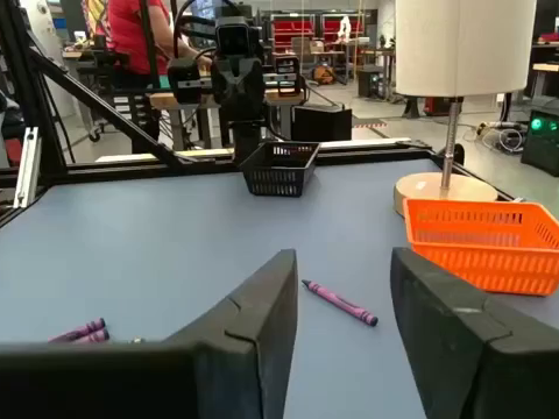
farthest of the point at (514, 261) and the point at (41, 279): the point at (41, 279)
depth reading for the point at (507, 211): 41.2 cm
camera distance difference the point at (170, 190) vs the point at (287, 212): 11.8 cm
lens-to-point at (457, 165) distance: 65.4 cm
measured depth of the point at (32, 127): 67.2 cm
